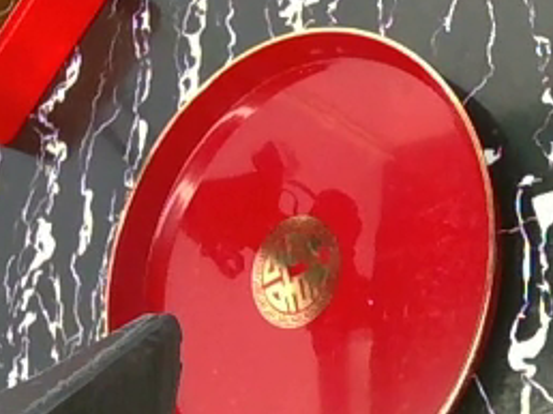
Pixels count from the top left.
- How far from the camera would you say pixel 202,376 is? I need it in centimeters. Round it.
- 56 cm
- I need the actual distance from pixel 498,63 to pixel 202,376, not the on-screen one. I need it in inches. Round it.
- 11 in
